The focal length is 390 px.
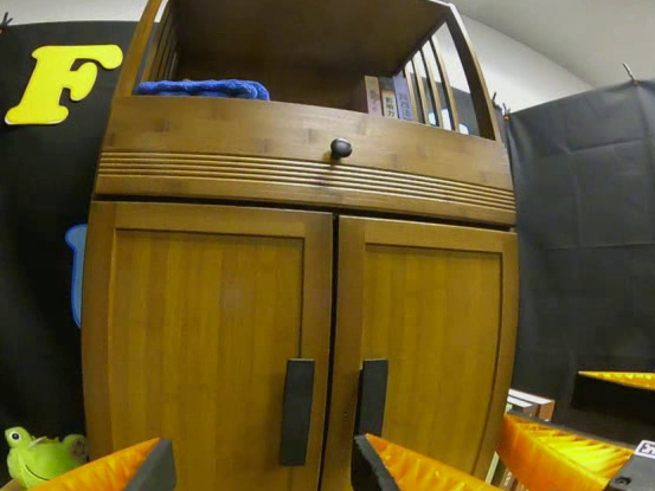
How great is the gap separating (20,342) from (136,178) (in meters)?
0.65

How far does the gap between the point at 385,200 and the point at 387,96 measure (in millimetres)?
466

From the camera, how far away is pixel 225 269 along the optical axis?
397 mm

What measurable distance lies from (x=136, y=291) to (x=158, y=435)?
7.63 inches

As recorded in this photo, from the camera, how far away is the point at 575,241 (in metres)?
1.08

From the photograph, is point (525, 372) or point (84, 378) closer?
point (84, 378)

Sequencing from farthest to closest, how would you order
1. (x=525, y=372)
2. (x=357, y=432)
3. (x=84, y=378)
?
(x=525, y=372), (x=357, y=432), (x=84, y=378)

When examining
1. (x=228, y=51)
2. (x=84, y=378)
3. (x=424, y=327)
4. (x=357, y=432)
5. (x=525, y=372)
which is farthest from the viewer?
(x=525, y=372)

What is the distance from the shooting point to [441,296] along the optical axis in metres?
0.46

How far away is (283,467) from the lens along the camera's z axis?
384 millimetres

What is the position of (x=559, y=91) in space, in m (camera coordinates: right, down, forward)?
(1.456, -1.054, 1.817)

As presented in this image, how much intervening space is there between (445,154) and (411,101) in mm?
380

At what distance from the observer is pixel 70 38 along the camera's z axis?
759 millimetres

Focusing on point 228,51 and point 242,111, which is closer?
point 242,111

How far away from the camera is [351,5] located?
65.8 centimetres

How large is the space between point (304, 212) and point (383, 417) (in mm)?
284

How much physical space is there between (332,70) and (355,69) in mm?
63

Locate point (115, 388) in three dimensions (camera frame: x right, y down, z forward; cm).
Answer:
(-22.7, 17.9, 33.9)

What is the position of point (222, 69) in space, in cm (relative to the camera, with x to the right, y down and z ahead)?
(-24.6, -51.5, 84.3)

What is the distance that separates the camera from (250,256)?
40.7 cm

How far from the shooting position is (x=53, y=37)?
2.412ft

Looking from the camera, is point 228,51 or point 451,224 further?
point 228,51

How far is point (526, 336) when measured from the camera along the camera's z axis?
115.5cm
